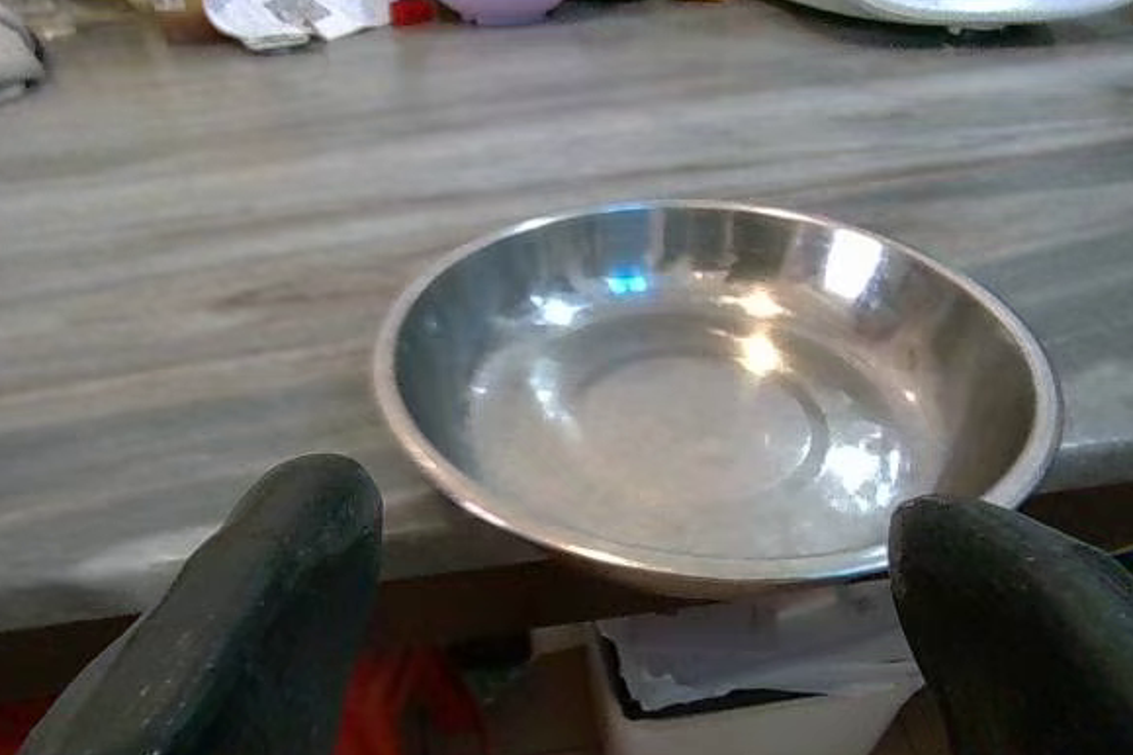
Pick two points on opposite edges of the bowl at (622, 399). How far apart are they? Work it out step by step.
True size ≈ 15.4 cm
Opposite edges: (378, 399), (1057, 399)
Apparent size = 1057 - 378 = 679 px
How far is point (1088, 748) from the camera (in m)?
0.064
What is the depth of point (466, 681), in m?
0.971
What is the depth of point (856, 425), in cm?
20.9
